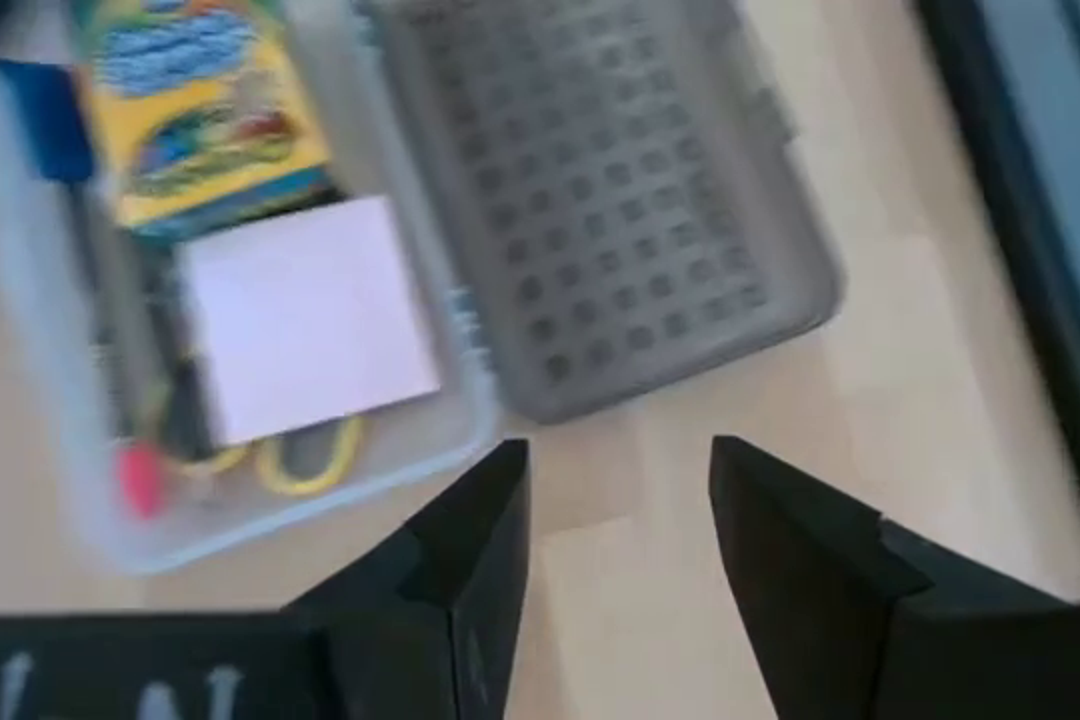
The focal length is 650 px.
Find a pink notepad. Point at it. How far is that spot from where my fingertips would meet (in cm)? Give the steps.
Where the fingertips would meet: at (625, 469), depth ≈ 10.9 cm
Pink notepad: at (311, 323), depth ≈ 24.0 cm
Ahead = object depth - fingertip depth = 24.0 - 10.9 = 13.1 cm
Right of the fingertips ≈ -10.4 cm
Down from the fingertips ≈ -3.2 cm
Total distance = sqrt(ahead^2 + right^2 + down^2) = sqrt(13.1^2 + (-10.4)^2 + (-3.2)^2) = 17.0 cm
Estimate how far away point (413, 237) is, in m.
0.270
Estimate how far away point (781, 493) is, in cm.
8.2
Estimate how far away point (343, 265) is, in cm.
24.3
